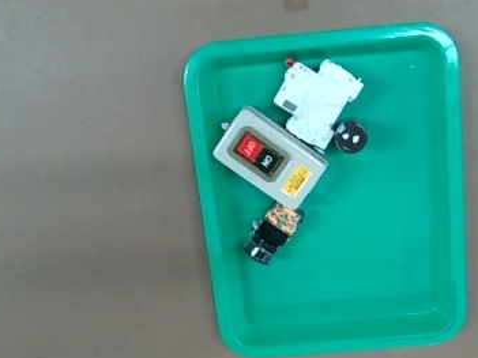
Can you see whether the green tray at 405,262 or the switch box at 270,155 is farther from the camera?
green tray
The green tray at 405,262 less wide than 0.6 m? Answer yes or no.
yes
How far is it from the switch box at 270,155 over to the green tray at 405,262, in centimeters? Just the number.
19.4
